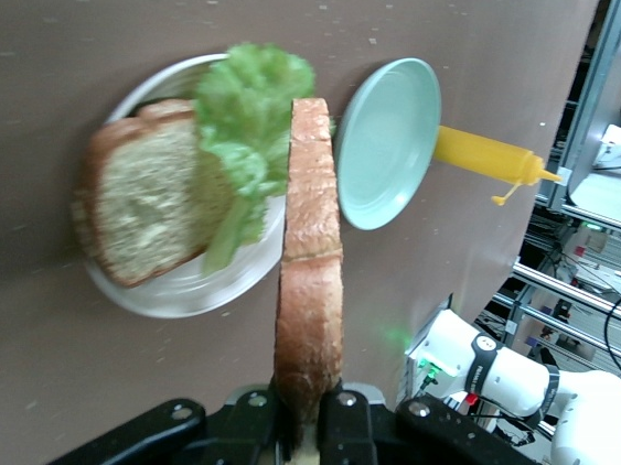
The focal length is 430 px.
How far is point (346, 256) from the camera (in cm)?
55.3
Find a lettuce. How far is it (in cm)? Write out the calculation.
Pixel: (245, 123)
Opposite edges: (203, 274), (266, 44)
Size in the image = sqrt((266 - 203)^2 + (274 - 44)^2) = 238 px
Actual size ≈ 17.1 cm
Distance from the camera = focal length * actual size / size in the image = 430 * 17.1 / 238 = 30.9 cm
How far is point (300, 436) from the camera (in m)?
0.117
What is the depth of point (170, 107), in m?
0.255
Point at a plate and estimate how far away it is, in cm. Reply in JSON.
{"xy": [168, 293], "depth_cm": 32.1}
